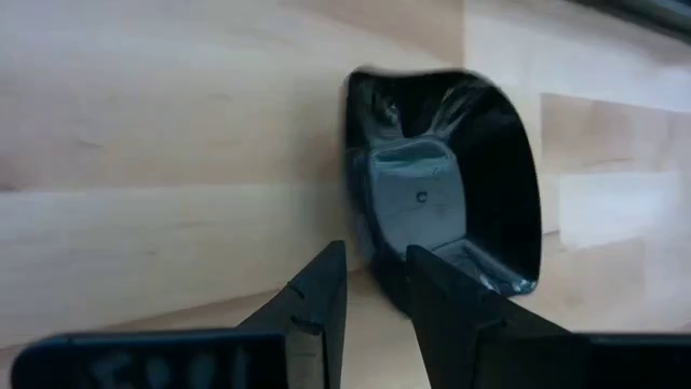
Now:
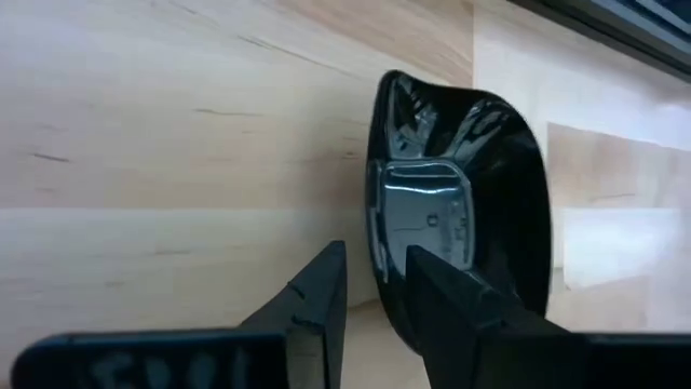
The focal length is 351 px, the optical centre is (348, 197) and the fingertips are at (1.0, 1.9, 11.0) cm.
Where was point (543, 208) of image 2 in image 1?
[530, 180]
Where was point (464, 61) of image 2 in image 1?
[456, 39]
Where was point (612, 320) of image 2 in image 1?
[612, 282]
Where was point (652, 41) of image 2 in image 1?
[647, 6]
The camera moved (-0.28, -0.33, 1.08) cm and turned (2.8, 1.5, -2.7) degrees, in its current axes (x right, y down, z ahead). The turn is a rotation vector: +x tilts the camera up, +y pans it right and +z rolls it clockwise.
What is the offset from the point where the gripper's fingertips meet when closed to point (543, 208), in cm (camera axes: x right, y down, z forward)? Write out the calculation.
In image 1: (530, 180)
Lens distortion: small
Corrected for the turn = (530, 180) rotated by (-2.8, -1.5, 2.7) degrees = (519, 206)
Shift in x = 519 − 543 = -24 px
Pixels from centre = 519 − 348 = 171 px
Depth = (focal length × move right − pixels from centre × move ahead) / shift = (351 × (-0.28) − 171 × 1.08) / (-24) = (-98.28 − 184.68) / (-24) = -282.96 / (-24) = 11.8 cm
Right of the camera = (x − centre x) × depth / focal length = (543 − 348) × 11.8 / 351 = 6.6 cm
Down from the camera = (y − centre y) × depth / focal length = (208 − 197) × 11.8 / 351 = 0.4 cm
Offset = (right, down, depth) − fingertips = (6.6, 0.4, 11.8) − (1.0, 1.9, 11.0) = (5.6, -1.5, 0.8) cm
Would closing now pinch that exact spot? no
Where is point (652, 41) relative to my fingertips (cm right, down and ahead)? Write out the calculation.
In image 1: (647, 6)
Lens distortion: small
Corrected for the turn = (647, 6) rotated by (-2.8, -1.5, 2.7) degrees = (633, 45)
Shift in x = 633 − 652 = -19 px
Pixels from centre = 633 − 348 = 285 px
Depth = (focal length × move right − pixels from centre × move ahead) / shift = (351 × (-0.28) − 285 × 1.08) / (-19) = (-98.28 − 307.8) / (-19) = -406.08 / (-19) = 21.4 cm
Right of the camera ≈ 18.8 cm
Down from the camera ≈ -9.6 cm
Offset = (right, down, depth) − fingertips = (18.8, -9.6, 21.4) − (1.0, 1.9, 11.0) = (17.8, -11.5, 10.4) cm
Would closing now pinch that exact spot? no
